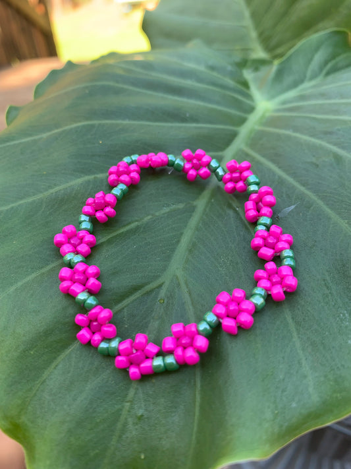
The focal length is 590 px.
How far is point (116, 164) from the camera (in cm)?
15.6
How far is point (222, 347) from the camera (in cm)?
12.8
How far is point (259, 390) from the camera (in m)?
0.121
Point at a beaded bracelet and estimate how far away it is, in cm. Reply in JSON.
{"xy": [224, 304], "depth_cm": 13.1}
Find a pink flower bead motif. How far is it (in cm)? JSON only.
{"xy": [74, 241], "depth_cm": 14.0}
